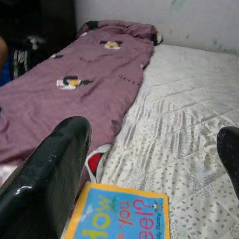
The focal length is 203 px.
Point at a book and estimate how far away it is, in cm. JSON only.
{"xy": [119, 216], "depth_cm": 39.5}
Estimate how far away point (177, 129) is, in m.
0.64
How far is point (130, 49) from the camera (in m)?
1.13
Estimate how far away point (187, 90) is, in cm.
86.2
